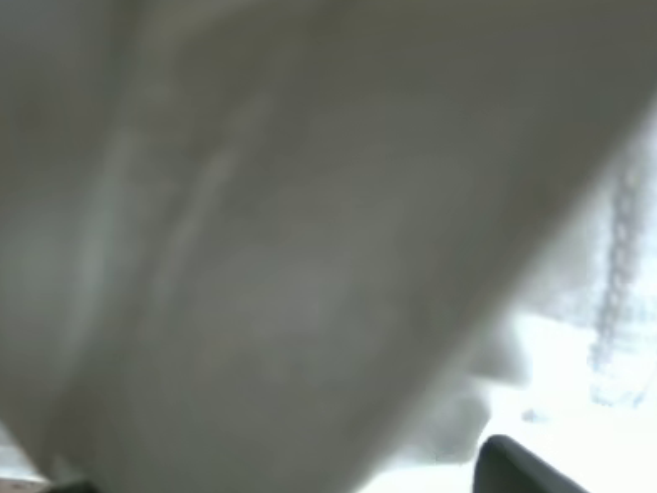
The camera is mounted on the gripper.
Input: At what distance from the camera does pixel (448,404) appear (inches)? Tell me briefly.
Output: Along the camera's viewing axis, pixel (448,404) is 4.0 inches out.
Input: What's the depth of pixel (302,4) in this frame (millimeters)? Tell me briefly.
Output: Pixel (302,4) lies at roughly 69 millimeters from the camera.
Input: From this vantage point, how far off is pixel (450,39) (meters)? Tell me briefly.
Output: The camera is separated from pixel (450,39) by 0.070 meters.
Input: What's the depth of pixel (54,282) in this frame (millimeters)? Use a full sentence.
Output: In this image, the depth of pixel (54,282) is roughly 89 millimeters.
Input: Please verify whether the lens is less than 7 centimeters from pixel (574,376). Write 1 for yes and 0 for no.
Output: 0
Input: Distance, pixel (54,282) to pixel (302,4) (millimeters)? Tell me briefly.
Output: Pixel (54,282) and pixel (302,4) sit about 60 millimeters from each other.
